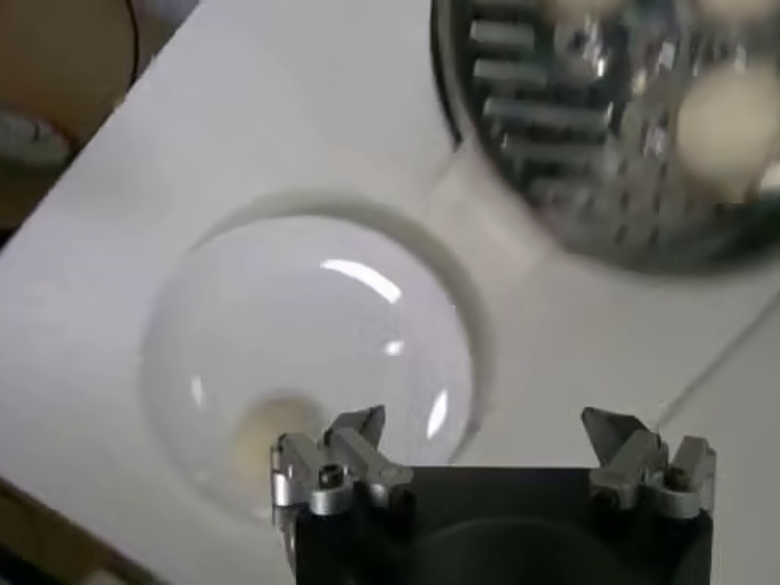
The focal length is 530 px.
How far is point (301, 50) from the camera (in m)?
0.463
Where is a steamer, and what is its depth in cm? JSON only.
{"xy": [487, 112], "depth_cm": 34.9}
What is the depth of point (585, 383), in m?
0.549
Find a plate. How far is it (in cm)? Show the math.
Pixel: (330, 340)
Edges: (144, 397), (459, 310)
Apparent size = √((459 - 144)² + (397 - 310)²) = 327 px
Actual size ≈ 29.6 cm
Distance = focal length × actual size / apparent size = 530 × 29.6 / 327 = 48.0 cm
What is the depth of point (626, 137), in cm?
36.3
